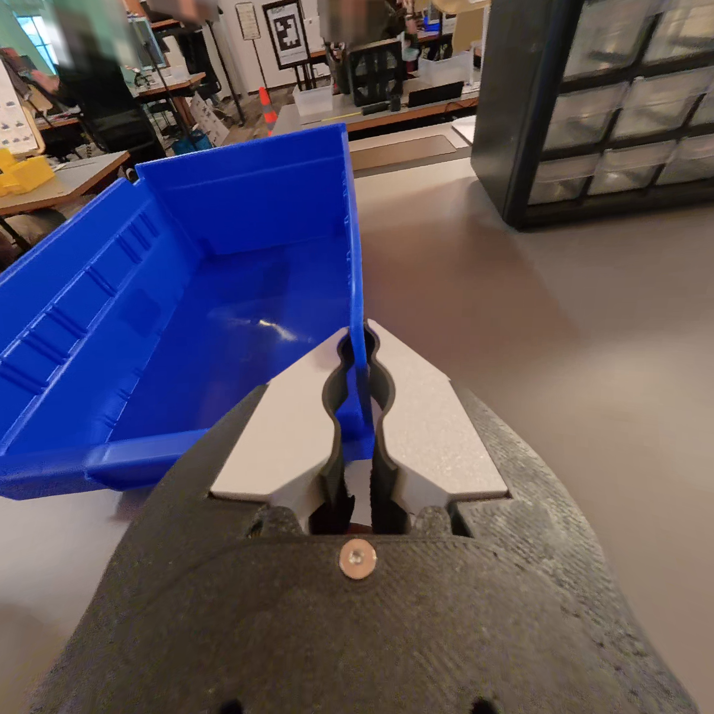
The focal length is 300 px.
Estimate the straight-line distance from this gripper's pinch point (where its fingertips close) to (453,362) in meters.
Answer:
0.096

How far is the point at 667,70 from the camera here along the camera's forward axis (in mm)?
220

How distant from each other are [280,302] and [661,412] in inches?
11.20

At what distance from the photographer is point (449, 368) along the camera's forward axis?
0.213 meters

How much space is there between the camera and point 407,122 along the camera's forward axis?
150.1 cm

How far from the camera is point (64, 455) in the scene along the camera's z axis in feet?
0.461

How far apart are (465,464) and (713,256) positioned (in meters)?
0.334

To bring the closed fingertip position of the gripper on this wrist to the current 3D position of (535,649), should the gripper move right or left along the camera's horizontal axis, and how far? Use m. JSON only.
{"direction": "right", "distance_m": 0.024}

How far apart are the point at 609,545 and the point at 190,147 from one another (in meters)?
4.515

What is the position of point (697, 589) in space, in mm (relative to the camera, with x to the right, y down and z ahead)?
(141, 96, 124)

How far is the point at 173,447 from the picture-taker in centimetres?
13.4

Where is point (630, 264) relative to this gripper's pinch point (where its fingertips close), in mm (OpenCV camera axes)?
(230, -61, 100)

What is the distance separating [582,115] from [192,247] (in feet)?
1.275

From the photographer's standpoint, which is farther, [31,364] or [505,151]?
[505,151]

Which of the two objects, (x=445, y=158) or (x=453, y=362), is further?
(x=445, y=158)

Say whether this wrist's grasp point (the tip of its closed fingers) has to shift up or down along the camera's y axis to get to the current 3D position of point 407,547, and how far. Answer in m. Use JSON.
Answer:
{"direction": "down", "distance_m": 0.049}

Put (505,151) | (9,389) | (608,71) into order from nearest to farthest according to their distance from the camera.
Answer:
(9,389) → (608,71) → (505,151)

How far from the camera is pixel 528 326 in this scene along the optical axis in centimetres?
22.6

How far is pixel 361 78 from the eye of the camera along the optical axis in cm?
153.3

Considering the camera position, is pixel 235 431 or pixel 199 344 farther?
pixel 199 344

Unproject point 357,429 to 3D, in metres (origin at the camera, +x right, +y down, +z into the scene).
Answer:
(0.000, 0.032, 0.132)

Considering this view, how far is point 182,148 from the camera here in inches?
132.52

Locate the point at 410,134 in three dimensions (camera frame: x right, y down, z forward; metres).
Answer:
(0.100, -0.415, 0.558)

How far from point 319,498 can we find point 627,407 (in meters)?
0.198

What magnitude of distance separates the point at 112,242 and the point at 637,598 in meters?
0.393

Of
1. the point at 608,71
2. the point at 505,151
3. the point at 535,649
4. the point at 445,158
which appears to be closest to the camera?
the point at 535,649

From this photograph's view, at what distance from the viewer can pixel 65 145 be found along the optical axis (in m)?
3.433
